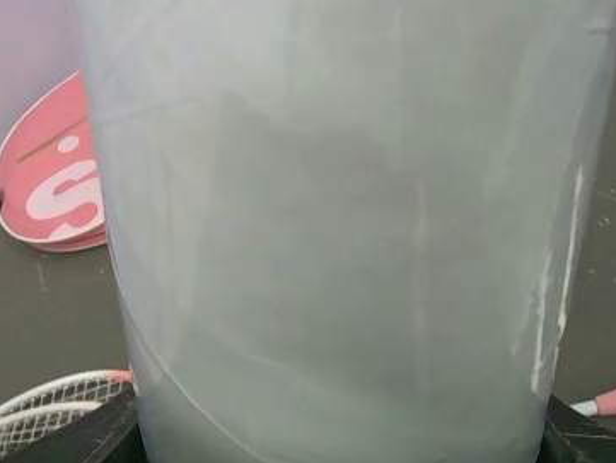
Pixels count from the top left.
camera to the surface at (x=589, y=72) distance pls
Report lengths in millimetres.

71 mm from the camera.

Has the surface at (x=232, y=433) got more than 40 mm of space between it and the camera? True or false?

True

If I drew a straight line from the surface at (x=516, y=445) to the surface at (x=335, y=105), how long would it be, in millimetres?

It's about 53 mm.

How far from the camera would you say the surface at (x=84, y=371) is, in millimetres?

Its depth is about 474 mm.

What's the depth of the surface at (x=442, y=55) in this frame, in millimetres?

64 mm or so.

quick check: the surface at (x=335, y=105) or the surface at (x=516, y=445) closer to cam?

Looks like the surface at (x=335, y=105).

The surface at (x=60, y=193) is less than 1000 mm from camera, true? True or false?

True

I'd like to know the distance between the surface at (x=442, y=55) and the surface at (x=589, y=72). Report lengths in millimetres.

About 18 mm.

